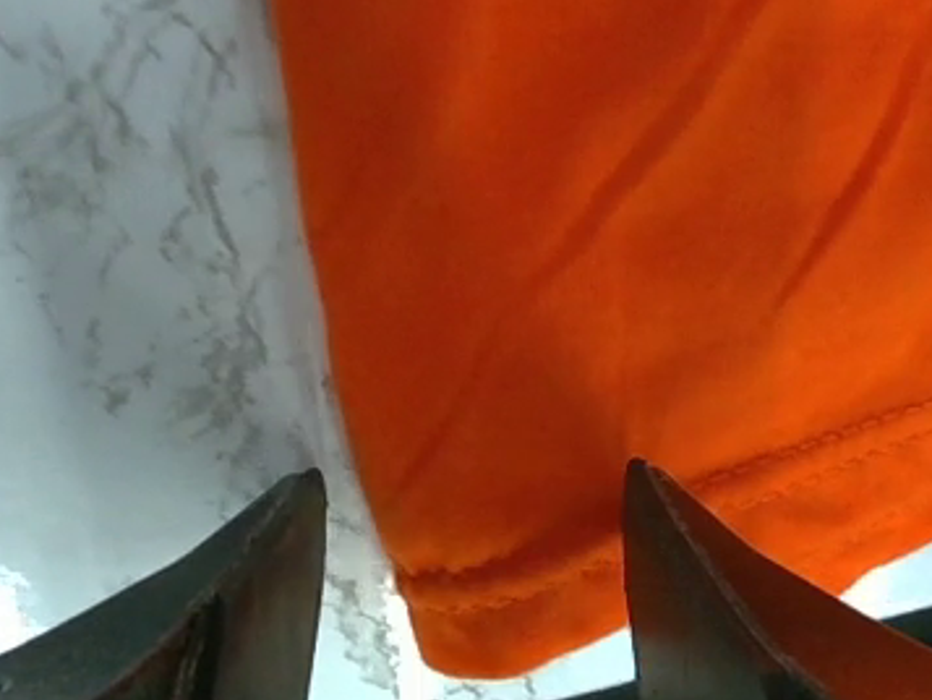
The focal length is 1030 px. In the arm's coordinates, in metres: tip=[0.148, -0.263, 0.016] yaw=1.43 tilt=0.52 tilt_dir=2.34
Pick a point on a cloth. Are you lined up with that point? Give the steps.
Cloth: at (792, 118)
Where the gripper would land: (468, 497)
Gap right in the image ≈ 0.044 m
Gap up in the image ≈ 0.052 m
Image right, in the arm's axes = (cos(yaw), sin(yaw)) = (cos(1.43), sin(1.43)) = (0.140, 0.990)
Image up, in the arm's axes = (-sin(yaw), cos(yaw)) = (-0.990, 0.140)
Move = gap right × image right + gap up × image up = 0.044 × (0.140, 0.990) + 0.052 × (-0.990, 0.140) = (-0.045, 0.051) m
Target = tip + move = (0.148, -0.263) + (-0.045, 0.051) = (0.103, -0.212) m
Distance to move = √((-0.045)² + 0.051²) = 0.068 m
Lined up (within 0.02 m)? 0.068 ≥ 0.02, so no
